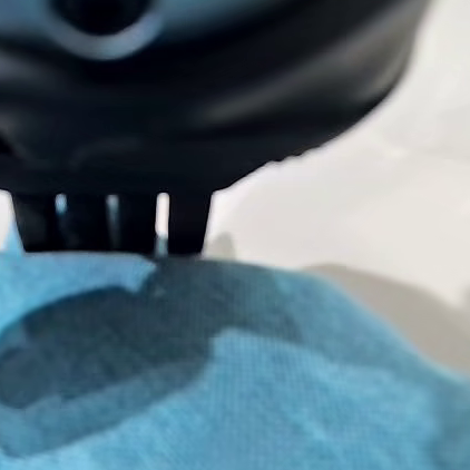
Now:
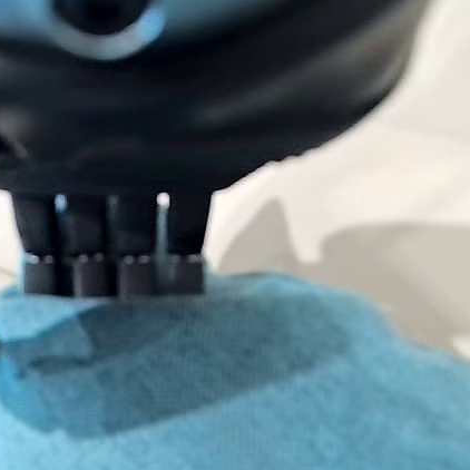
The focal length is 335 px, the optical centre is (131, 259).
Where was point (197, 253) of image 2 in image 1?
on the gripper
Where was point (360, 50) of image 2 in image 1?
on the gripper
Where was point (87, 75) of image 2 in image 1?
on the gripper
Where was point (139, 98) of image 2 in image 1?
on the gripper
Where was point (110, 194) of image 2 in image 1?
on the gripper
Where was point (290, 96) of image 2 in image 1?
on the gripper
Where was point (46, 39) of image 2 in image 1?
on the gripper
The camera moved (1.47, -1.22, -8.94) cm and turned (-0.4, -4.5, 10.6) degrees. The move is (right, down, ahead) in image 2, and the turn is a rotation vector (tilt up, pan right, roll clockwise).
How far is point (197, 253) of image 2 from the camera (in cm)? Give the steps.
Match in image 1: it moves with the camera, so can't triangulate
Estimated depth: about 11.3 cm
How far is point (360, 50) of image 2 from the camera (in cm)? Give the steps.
Match in image 1: it moves with the camera, so can't triangulate
Estimated depth: about 5.0 cm
